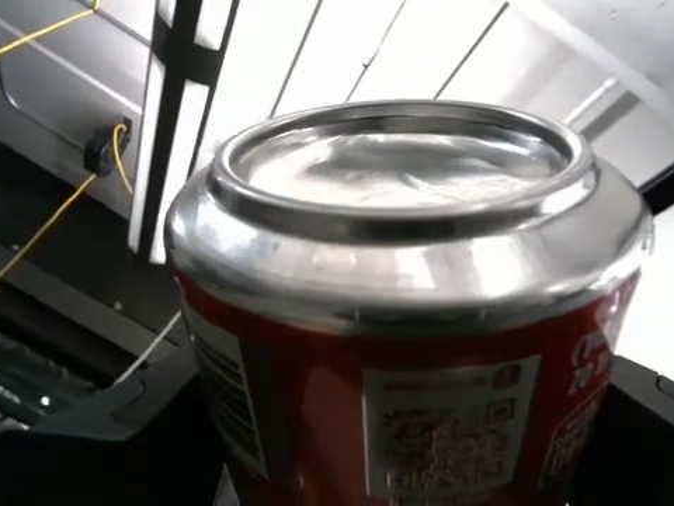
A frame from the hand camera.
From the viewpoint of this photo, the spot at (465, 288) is 0.05 meters away.
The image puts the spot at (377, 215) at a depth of 0.06 meters.
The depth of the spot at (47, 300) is 2.59 meters.
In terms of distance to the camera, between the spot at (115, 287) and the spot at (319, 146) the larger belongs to the spot at (115, 287).
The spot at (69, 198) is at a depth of 2.85 meters.
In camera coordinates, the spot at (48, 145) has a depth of 2.73 meters.
